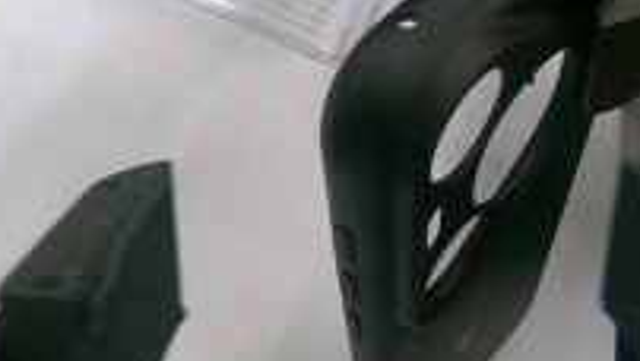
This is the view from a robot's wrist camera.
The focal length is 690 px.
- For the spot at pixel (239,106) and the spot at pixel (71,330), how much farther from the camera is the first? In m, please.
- roughly 0.226 metres
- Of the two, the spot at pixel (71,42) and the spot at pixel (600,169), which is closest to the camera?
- the spot at pixel (71,42)
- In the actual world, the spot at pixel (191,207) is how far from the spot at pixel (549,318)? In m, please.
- roughly 0.154 metres
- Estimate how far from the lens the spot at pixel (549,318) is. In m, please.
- roughly 0.286 metres
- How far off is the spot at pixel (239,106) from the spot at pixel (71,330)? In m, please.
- roughly 0.231 metres
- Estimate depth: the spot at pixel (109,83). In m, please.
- roughly 0.286 metres
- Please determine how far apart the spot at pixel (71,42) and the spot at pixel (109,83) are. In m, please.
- roughly 0.027 metres
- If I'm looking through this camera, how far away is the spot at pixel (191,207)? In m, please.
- roughly 0.262 metres
